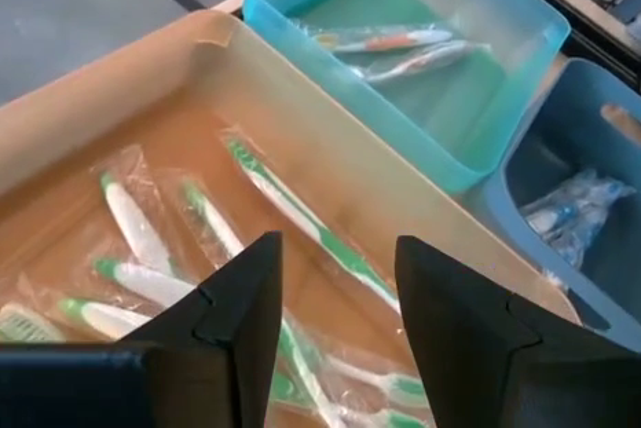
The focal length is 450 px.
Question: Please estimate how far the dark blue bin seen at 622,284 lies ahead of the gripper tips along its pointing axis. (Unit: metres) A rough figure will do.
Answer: Roughly 0.17 metres.

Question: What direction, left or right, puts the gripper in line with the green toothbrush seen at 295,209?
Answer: It's left for the green toothbrush seen at 295,209.

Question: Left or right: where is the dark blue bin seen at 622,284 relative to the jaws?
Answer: From what I can see, right.

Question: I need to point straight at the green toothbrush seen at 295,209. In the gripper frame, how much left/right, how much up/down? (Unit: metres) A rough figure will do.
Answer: It's 0.01 metres to the left and 0.05 metres down in the gripper's frame.

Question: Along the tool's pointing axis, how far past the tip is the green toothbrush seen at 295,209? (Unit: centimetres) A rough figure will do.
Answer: 14 centimetres or so.

